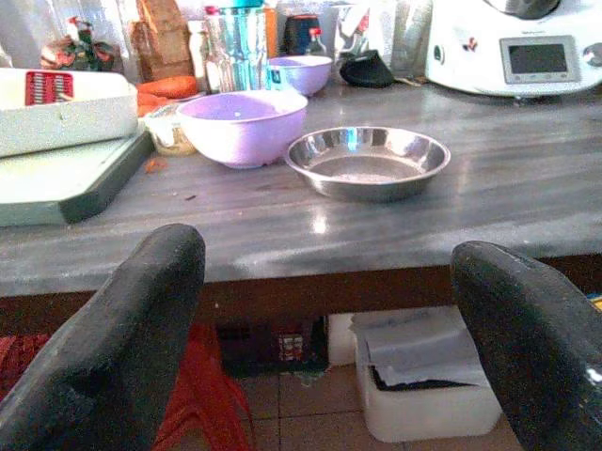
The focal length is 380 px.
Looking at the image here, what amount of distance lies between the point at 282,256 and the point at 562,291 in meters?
0.217

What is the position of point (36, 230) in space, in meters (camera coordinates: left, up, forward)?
(0.225, -0.003, 0.321)

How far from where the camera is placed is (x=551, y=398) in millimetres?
64

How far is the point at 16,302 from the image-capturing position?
27.4 cm

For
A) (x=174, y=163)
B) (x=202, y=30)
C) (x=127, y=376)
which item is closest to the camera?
(x=127, y=376)

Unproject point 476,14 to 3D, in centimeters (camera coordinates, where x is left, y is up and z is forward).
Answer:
(-28.8, 35.3, 62.9)

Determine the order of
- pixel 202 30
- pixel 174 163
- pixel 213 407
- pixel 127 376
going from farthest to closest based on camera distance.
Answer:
1. pixel 202 30
2. pixel 213 407
3. pixel 174 163
4. pixel 127 376

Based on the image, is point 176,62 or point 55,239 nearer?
point 55,239

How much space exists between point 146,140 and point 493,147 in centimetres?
41.7

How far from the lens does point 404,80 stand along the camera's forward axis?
798mm

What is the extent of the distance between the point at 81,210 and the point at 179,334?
300mm

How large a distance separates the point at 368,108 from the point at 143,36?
451 millimetres

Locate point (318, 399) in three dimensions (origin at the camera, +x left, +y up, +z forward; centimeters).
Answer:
(-4.0, -44.3, 98.2)

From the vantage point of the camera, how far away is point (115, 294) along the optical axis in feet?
0.221

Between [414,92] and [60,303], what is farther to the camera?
[414,92]

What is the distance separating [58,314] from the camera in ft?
0.931

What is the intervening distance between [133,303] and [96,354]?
11 mm

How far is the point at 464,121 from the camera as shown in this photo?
54.7cm

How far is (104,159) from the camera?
40.5cm

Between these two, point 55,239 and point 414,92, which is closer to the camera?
point 55,239

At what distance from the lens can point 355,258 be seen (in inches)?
10.92

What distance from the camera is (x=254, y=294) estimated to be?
28.7 cm

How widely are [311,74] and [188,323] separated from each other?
25.82 inches
